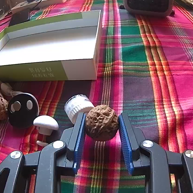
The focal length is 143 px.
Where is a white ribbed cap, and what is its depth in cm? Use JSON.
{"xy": [78, 105], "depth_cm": 12.9}
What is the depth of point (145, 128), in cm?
13.2
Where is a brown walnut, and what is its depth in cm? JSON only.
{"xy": [101, 123], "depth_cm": 10.7}
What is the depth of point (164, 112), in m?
0.141
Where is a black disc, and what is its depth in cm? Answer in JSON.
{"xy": [23, 109], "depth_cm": 14.3}
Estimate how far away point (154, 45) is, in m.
0.218
